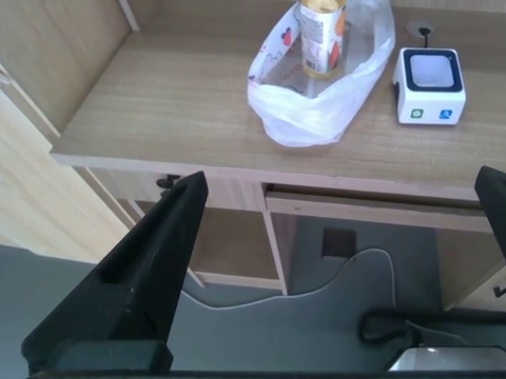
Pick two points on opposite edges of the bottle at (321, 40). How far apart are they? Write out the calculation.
Real size ~ 6.6 cm
Edges: (302, 40), (342, 40)
Size in the image = 342 - 302 = 40 px
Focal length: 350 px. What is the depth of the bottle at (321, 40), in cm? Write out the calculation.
Depth = focal length * real size / size in the image = 350 * 6.6 / 40 = 57.8 cm
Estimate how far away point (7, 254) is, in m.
1.251
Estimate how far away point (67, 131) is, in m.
0.564
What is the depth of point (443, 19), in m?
0.740
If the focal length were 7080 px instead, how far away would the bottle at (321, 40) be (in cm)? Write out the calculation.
Depth = focal length * real size / size in the image = 7080 * 6.6 / 40 = 1168.2 cm
